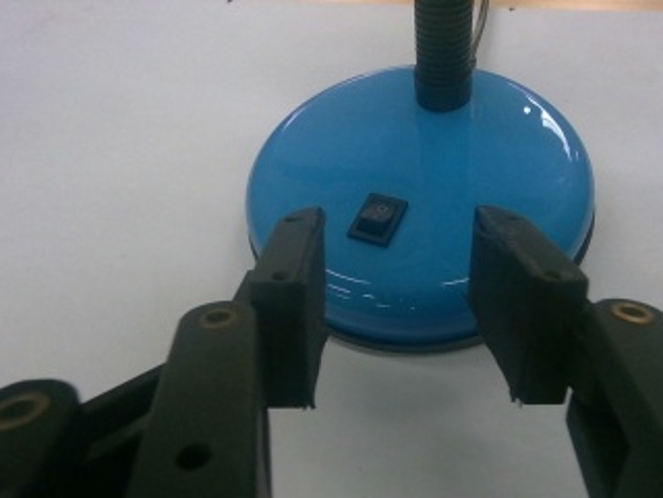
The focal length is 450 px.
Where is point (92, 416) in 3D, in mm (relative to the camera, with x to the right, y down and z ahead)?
(-34, 24, 67)

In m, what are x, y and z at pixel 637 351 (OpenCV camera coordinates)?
(0.043, 0.015, 0.060)

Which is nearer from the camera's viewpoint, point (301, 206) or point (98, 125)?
point (301, 206)

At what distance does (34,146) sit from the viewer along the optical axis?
0.274m

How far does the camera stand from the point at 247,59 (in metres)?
0.295

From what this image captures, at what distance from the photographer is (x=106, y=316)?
0.190 meters

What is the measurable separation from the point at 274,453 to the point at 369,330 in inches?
1.95

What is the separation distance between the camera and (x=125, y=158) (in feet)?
0.828

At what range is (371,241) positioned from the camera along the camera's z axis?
0.157m

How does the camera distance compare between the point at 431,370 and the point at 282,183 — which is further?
the point at 282,183

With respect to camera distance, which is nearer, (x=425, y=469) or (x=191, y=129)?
(x=425, y=469)

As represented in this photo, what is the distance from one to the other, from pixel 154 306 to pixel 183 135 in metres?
0.109

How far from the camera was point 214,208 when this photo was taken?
0.217m

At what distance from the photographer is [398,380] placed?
0.152 m

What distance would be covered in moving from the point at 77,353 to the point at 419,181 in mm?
148

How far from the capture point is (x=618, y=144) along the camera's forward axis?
0.197 meters

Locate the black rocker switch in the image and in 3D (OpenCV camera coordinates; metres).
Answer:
(380, 218), at (0.017, -0.011, 0.159)

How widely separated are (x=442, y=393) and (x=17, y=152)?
0.890ft
